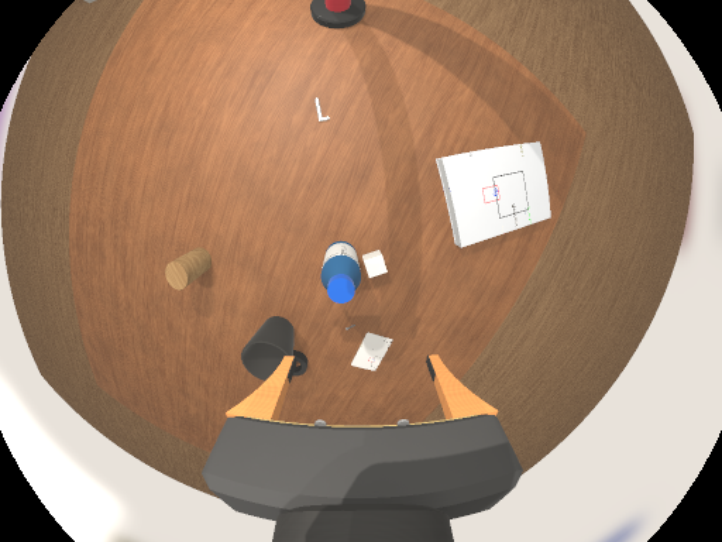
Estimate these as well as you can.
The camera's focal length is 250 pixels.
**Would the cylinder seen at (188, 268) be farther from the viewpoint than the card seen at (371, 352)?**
Nope.

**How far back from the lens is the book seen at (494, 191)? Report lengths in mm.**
Approx. 344 mm.

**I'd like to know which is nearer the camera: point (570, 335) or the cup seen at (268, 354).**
The cup seen at (268, 354).

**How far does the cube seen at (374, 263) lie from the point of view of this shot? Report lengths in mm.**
Approx. 367 mm.

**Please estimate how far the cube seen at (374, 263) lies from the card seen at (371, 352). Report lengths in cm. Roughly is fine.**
Approx. 19 cm.

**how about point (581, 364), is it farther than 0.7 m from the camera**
Yep.

